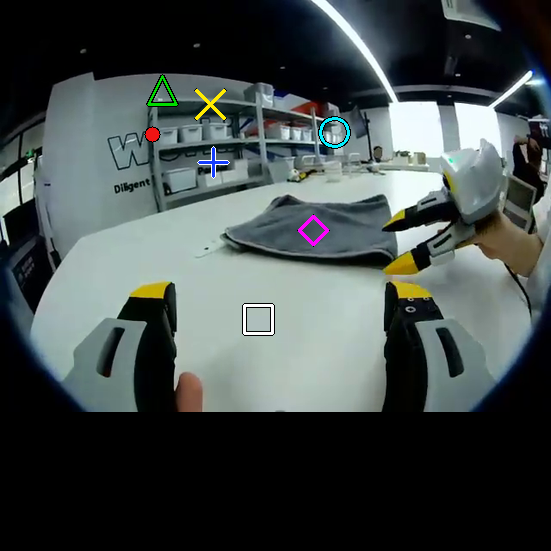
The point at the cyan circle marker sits 16 ft from the camera.
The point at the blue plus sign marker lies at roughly 9 ft from the camera.
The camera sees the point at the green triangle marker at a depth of 6 ft.
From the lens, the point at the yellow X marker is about 7 ft away.
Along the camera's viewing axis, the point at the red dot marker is 6 ft out.
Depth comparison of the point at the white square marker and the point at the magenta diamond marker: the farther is the point at the magenta diamond marker.
